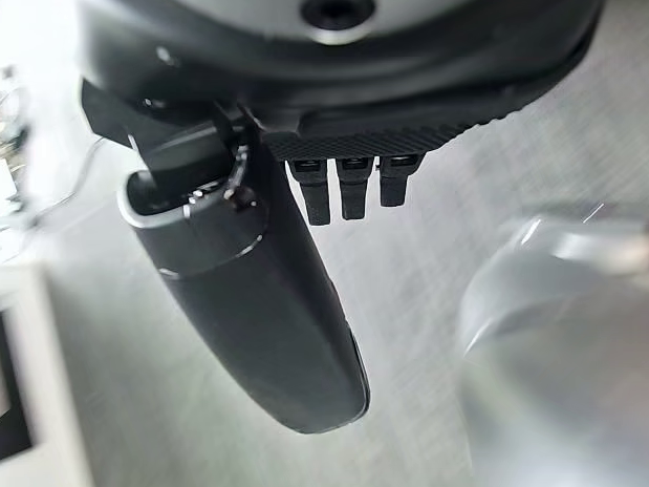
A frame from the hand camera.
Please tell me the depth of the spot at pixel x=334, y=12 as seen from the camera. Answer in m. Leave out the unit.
0.044
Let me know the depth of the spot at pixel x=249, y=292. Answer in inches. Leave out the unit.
2.8
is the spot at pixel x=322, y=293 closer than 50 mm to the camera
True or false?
false
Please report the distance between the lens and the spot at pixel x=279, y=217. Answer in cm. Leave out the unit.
6.8
